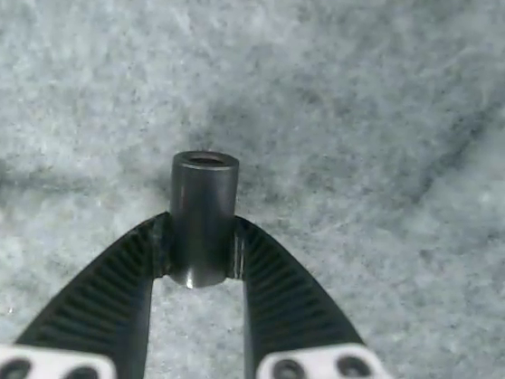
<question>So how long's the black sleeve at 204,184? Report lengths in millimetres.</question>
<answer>39 mm</answer>
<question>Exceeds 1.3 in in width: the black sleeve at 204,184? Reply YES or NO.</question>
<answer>NO</answer>
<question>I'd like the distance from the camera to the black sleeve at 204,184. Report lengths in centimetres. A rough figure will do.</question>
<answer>11 cm</answer>
